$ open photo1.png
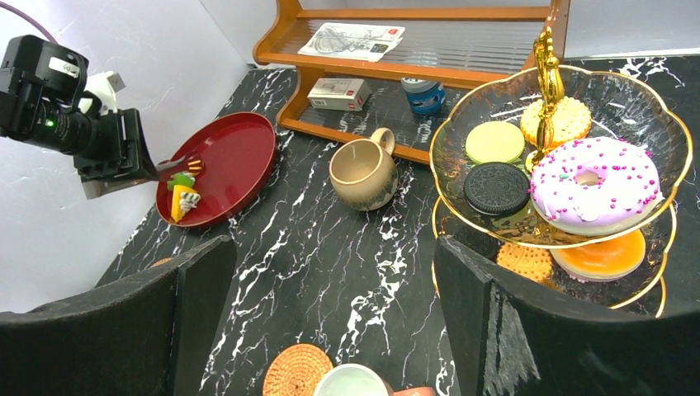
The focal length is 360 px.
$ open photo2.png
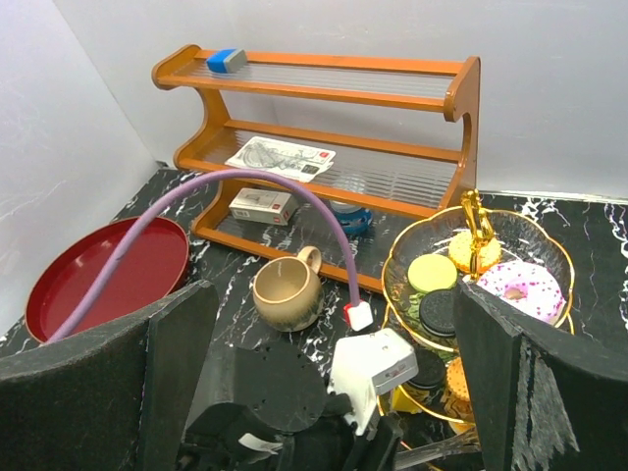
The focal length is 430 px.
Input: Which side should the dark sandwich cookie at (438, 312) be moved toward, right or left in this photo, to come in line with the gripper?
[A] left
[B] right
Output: A
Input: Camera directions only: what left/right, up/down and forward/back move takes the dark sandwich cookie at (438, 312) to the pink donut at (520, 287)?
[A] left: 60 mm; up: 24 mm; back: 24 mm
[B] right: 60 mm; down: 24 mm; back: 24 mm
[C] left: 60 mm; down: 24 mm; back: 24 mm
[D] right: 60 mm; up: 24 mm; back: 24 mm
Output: D
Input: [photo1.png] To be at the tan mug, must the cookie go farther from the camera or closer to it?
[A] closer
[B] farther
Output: B
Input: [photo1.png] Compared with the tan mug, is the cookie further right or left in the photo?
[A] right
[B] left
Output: A
